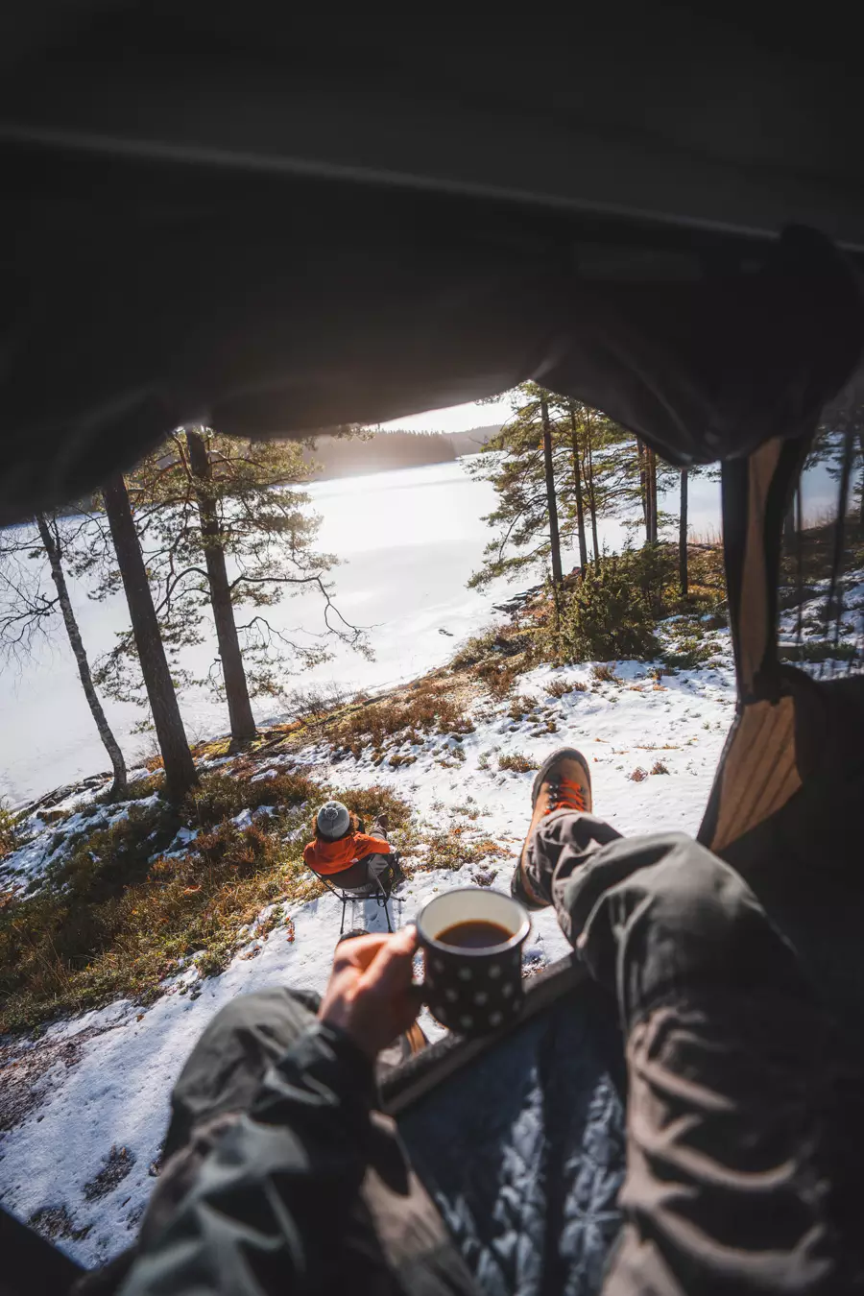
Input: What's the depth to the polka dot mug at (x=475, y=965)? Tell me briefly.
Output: The polka dot mug at (x=475, y=965) is at a depth of 52.3 cm.
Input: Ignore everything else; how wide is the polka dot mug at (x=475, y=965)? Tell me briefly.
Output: Measured across, the polka dot mug at (x=475, y=965) comes to 8.1 cm.
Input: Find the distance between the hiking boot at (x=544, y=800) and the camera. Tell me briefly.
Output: The camera sees the hiking boot at (x=544, y=800) at a depth of 86.7 cm.
